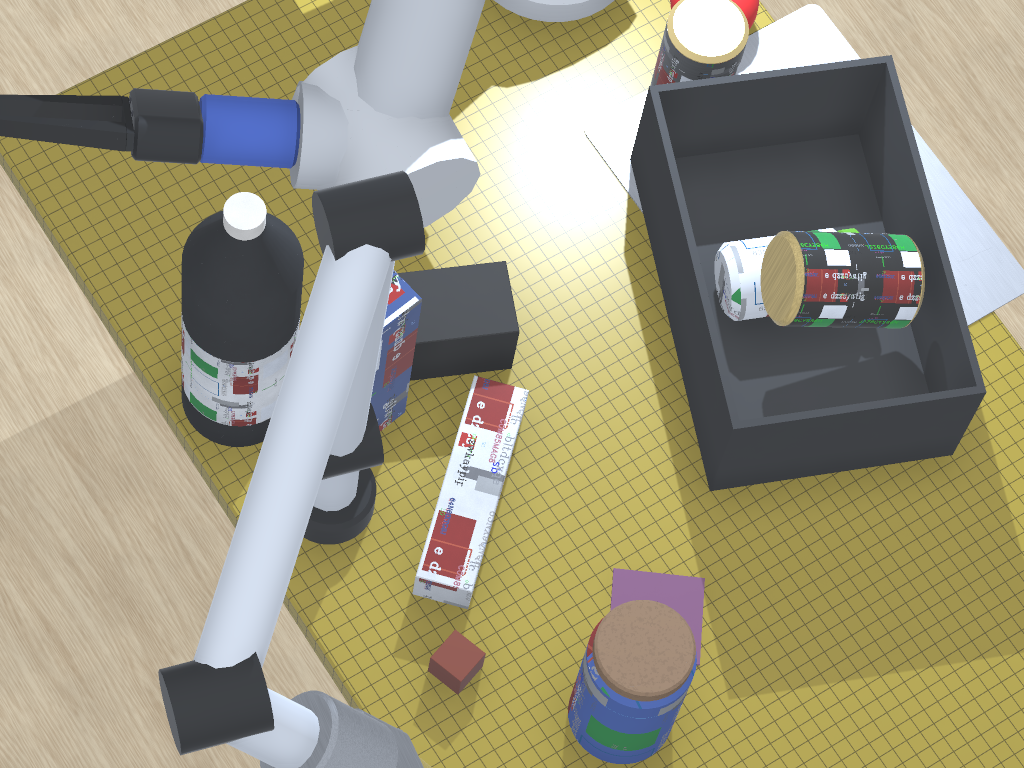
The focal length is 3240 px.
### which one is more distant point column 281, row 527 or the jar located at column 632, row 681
the jar located at column 632, row 681

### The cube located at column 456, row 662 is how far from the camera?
2.43 m

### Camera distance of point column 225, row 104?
2.51 m

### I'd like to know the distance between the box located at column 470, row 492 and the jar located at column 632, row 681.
0.25 m

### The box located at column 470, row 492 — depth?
2.48 m

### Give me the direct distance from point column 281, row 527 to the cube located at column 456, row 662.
0.47 m

